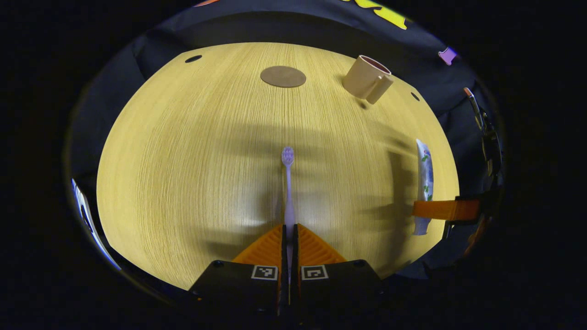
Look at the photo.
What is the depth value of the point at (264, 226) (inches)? About 6.0 in
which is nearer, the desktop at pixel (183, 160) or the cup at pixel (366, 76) The desktop
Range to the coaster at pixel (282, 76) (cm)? About 24.5 cm
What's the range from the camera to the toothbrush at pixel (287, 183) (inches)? About 6.2 in
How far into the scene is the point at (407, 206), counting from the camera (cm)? About 20.0 cm
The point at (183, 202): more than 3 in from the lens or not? Yes
